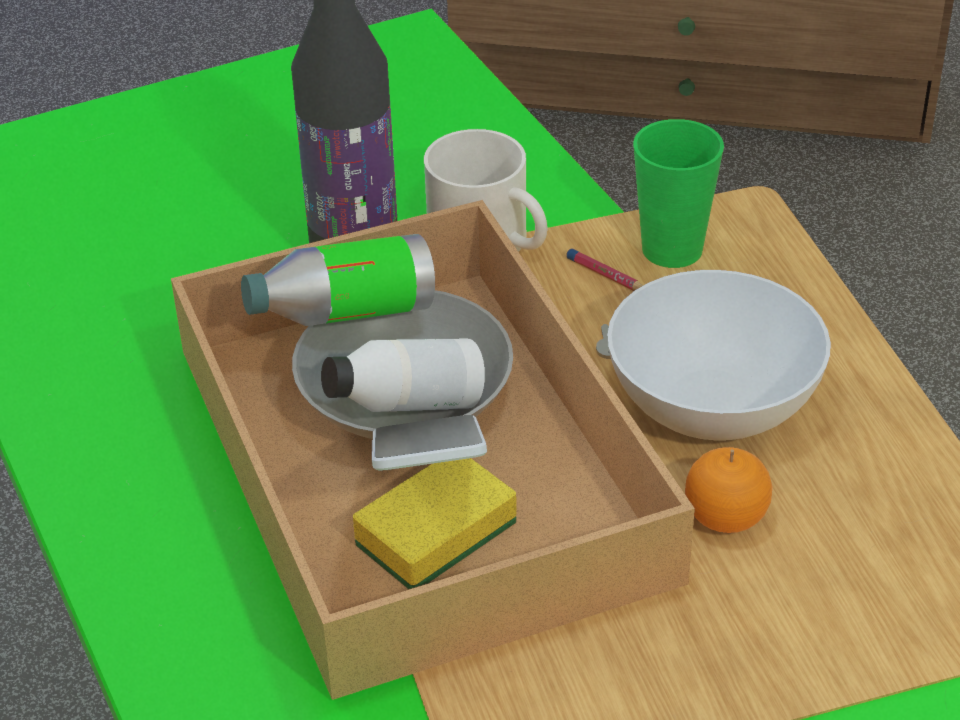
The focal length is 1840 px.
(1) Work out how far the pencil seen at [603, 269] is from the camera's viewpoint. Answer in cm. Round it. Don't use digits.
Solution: One hundred fifty-three centimetres
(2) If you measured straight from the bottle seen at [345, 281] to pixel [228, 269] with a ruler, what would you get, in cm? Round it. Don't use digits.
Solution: Eleven centimetres
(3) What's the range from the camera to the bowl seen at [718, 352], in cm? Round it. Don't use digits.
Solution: One hundred forty-five centimetres
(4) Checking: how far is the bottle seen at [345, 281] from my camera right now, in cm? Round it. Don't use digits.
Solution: One hundred thirty-eight centimetres
